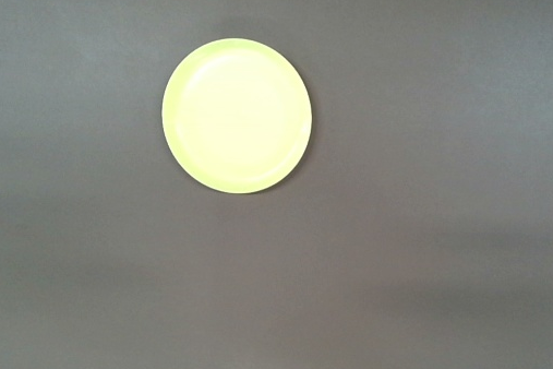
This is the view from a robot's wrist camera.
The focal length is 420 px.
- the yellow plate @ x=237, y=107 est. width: 19 centimeters
